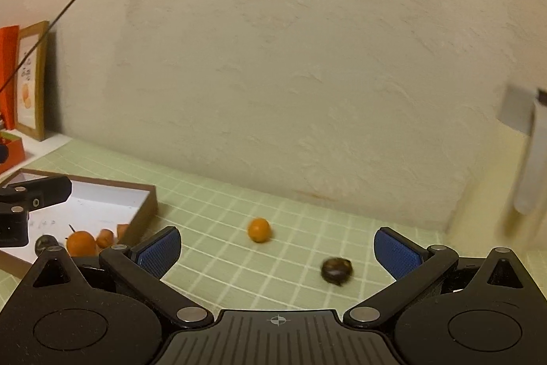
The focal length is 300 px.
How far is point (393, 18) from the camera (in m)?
0.366
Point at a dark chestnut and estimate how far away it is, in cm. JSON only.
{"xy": [337, 271], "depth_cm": 33.0}
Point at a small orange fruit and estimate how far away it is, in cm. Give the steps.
Location: (259, 230)
Opposite edges: (246, 230), (272, 230)
Apparent size = 272 − 246 = 26 px
Physical size ≈ 3.5 cm
Depth = focal length × physical size / apparent size = 300 × 3.5 / 26 = 40.4 cm
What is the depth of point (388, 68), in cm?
39.6
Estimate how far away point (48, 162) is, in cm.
53.5
